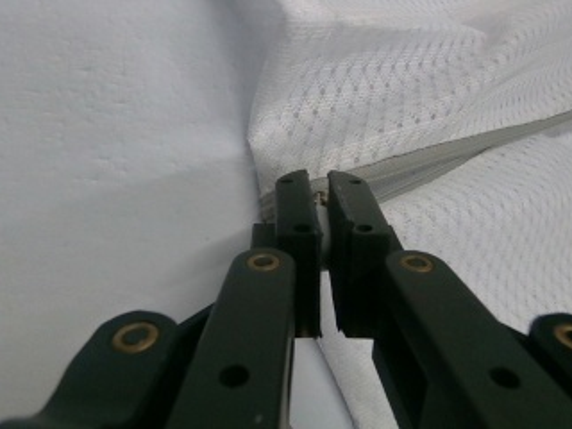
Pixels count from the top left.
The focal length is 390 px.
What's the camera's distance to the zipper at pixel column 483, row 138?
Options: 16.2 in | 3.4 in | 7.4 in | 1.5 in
7.4 in
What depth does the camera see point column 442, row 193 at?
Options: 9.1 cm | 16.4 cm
16.4 cm
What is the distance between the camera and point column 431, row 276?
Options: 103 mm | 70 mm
70 mm
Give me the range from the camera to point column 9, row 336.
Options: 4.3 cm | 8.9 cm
8.9 cm
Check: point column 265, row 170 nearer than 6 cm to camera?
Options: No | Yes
No
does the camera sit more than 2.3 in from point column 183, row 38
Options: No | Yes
Yes
